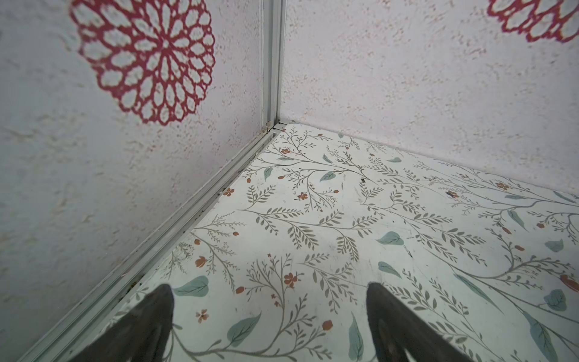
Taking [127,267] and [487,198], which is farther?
[487,198]

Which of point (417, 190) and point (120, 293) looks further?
point (417, 190)

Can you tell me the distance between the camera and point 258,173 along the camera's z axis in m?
0.32

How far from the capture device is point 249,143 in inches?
17.47

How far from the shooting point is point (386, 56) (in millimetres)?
345

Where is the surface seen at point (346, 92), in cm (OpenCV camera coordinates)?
(14.8, -16.5, 40.5)

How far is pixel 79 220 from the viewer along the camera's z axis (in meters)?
0.20

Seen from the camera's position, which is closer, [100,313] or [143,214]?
[100,313]

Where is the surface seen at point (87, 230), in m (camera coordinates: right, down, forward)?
(-0.198, 0.050, 0.214)

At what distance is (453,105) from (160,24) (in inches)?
17.58

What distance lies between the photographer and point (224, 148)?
1.270 ft

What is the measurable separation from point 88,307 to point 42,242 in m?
0.08

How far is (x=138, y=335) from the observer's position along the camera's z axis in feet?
0.22

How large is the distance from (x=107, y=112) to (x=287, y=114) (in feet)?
1.19

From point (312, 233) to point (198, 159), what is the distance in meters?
0.21

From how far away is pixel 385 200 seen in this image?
284 millimetres

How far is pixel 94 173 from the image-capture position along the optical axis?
20.5cm

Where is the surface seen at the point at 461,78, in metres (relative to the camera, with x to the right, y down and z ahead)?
(0.298, -0.150, 0.318)

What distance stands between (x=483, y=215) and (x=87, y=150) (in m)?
0.47

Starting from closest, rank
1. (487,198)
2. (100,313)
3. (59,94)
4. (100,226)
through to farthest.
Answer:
(59,94), (100,313), (100,226), (487,198)

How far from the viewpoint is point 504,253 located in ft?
0.76

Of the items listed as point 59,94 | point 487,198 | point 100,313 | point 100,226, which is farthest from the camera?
point 487,198

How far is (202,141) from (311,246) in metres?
0.23
